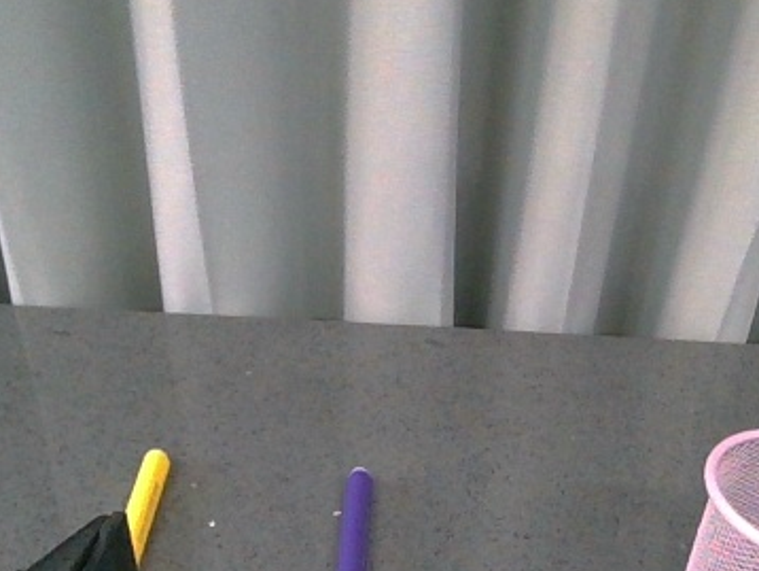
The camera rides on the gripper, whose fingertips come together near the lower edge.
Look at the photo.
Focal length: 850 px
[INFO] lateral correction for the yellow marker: left
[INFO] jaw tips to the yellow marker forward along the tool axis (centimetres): 30.7
